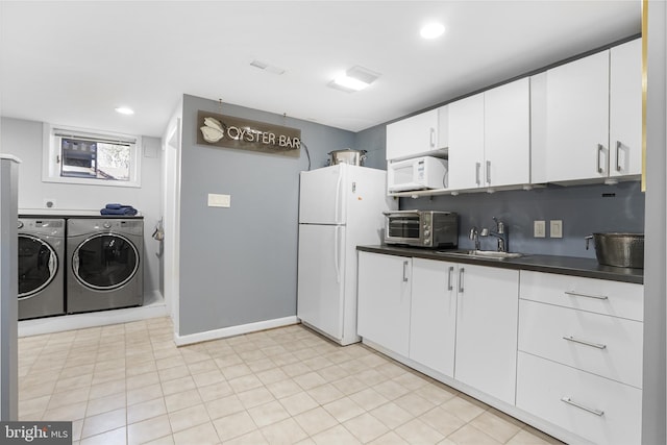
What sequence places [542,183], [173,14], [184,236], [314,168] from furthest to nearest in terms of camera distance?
[314,168] > [184,236] > [542,183] > [173,14]

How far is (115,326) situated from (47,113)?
249 cm

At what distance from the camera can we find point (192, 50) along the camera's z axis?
2170 mm

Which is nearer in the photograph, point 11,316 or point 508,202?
point 11,316

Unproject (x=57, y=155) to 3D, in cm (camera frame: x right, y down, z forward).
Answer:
(-349, -84, 399)

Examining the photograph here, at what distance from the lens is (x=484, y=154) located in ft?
7.73

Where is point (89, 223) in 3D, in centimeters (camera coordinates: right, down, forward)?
(-278, 1, 358)

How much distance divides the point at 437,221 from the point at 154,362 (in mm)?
2617

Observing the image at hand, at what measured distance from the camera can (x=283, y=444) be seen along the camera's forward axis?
1.65 meters

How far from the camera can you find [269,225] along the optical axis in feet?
11.1

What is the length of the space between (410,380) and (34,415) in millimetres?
2385

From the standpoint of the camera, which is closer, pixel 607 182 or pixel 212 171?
pixel 607 182

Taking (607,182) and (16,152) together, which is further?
(16,152)

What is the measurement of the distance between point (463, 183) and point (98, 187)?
14.7 ft

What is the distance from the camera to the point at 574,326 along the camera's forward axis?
1607mm

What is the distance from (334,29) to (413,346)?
2.28m

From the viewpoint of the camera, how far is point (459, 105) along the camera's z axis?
2.51 meters

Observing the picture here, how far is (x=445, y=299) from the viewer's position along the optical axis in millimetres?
2219

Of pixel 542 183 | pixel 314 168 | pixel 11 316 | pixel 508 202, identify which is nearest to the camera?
pixel 11 316

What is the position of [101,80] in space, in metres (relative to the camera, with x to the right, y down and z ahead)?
(-1.96, -1.20, 2.66)

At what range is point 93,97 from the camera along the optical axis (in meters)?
3.04

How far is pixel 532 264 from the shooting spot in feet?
5.88

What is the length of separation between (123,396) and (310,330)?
5.68 ft
